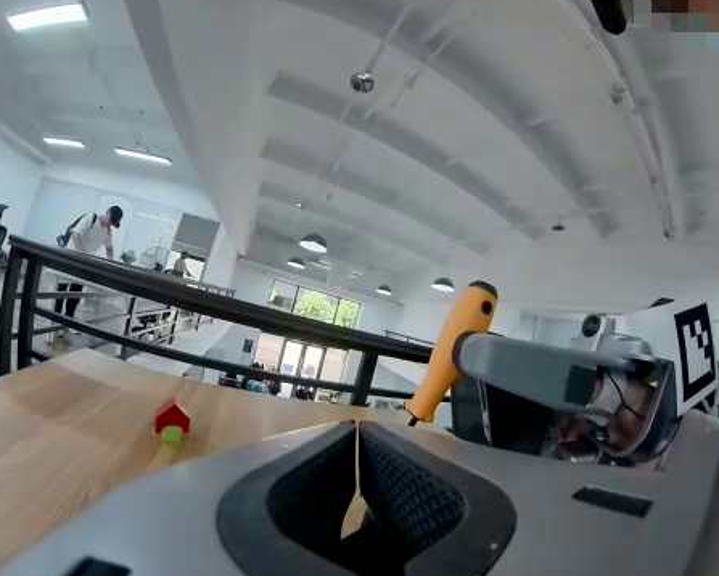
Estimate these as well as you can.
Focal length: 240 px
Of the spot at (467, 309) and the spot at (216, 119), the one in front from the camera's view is the spot at (467, 309).
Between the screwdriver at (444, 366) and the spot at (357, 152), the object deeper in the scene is the spot at (357, 152).
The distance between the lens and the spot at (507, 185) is 12.0 feet.
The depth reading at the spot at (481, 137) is 9.5 feet.
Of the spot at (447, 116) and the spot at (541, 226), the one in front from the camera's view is the spot at (447, 116).
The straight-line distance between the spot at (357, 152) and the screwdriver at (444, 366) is 14.4 feet.
